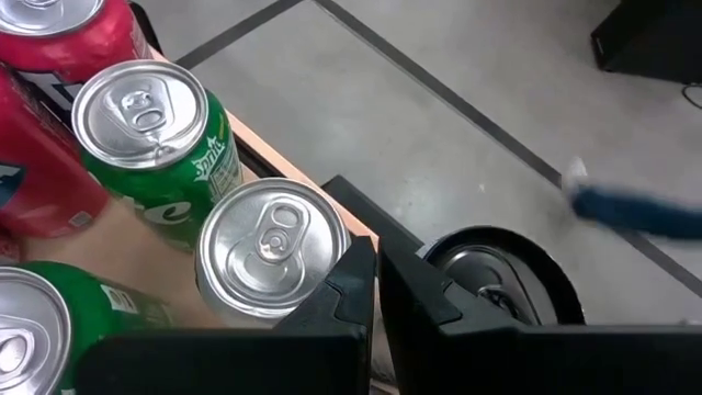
Need to know if the spot at (126, 31) is further from the camera than the spot at (404, 104). Answer yes or no. No.
Let me know the depth of the spot at (206, 112). (in millimeters) Tell me briefly. Close to 152 mm.
Camera distance of the spot at (44, 361), in millimeters? Tell me briefly. Close to 109 mm.
If I'm looking through this camera, how far away is the spot at (63, 44), in millimeters? Tell me briefly. 162 mm from the camera.
